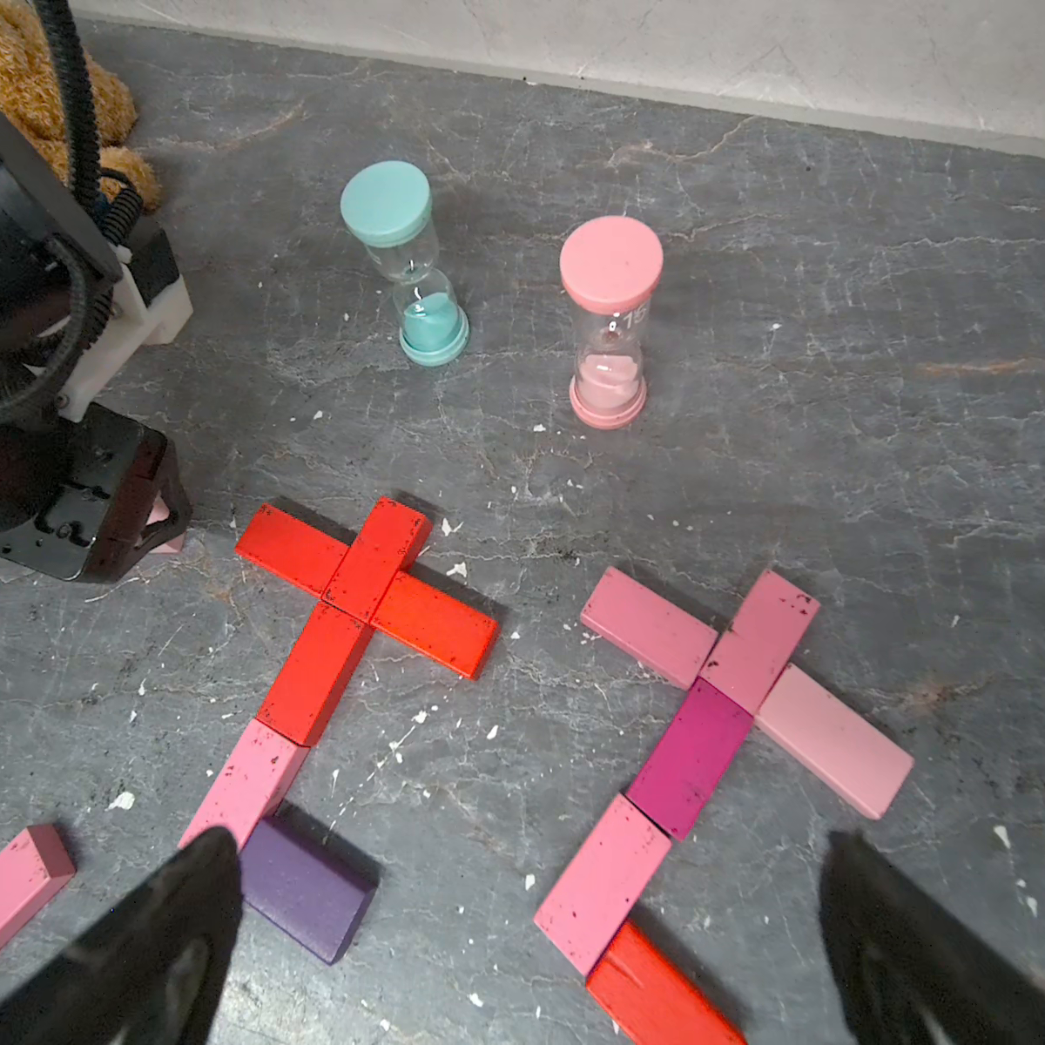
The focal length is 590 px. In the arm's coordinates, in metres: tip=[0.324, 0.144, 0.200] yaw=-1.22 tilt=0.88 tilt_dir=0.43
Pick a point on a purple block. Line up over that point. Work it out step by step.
Purple block: pixel (699, 745)
Where the gripper would land: (580, 819)
Error right in the picture ≈ 0.054 m
Error up in the picture ≈ 0.028 m
Picture right, in the arm's axes = (cos(yaw), sin(yaw)) = (cos(-1.22), sin(-1.22)) = (0.344, -0.939)
Picture up, in the arm's axes = (-sin(yaw), cos(yaw)) = (0.939, 0.344)
Move = error right × picture right + error up × picture up = 0.054 × (0.344, -0.939) + 0.028 × (0.939, 0.344) = (0.045, -0.041) m
New position = tip + move = (0.324, 0.144) + (0.045, -0.041) = (0.369, 0.103) m
Length of the move = √(0.045² + (-0.041)²) = 0.061 m
Lined up to begin with (within 0.02 m)? 0.061 ≥ 0.02, so no
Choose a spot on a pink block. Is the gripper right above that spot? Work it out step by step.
Pink block: pixel (606, 876)
Where the gripper would land: (580, 819)
Error right in the picture ≈ 0.011 m
Error up in the picture ≈ -0.020 m
Picture right, in the arm's axes = (cos(yaw), sin(yaw)) = (cos(-1.22), sin(-1.22)) = (0.344, -0.939)
Picture up, in the arm's axes = (-sin(yaw), cos(yaw)) = (0.939, 0.344)
Move = error right × picture right + error up × picture up = 0.011 × (0.344, -0.939) + (-0.020) × (0.939, 0.344) = (-0.015, -0.017) m
New position = tip + move = (0.324, 0.144) + (-0.015, -0.017) = (0.309, 0.127) m
Length of the move = √((-0.015)² + (-0.017)²) = 0.023 m
Lined up (within 0.02 m)? 0.023 ≥ 0.02, so no
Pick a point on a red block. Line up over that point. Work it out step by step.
Red block: pixel (391, 538)
Where the gripper would land: (580, 819)
Error right in the picture ≈ -0.096 m
Error up in the picture ≈ 0.125 m
Picture right, in the arm's axes = (cos(yaw), sin(yaw)) = (cos(-1.22), sin(-1.22)) = (0.344, -0.939)
Picture up, in the arm's axes = (-sin(yaw), cos(yaw)) = (0.939, 0.344)
Move = error right × picture right + error up × picture up = -0.096 × (0.344, -0.939) + 0.125 × (0.939, 0.344) = (0.084, 0.133) m
New position = tip + move = (0.324, 0.144) + (0.084, 0.133) = (0.408, 0.277) m
Length of the move = √(0.084² + 0.133²) = 0.157 m
Lined up to begin with (within 0.02 m)? 0.157 ≥ 0.02, so no
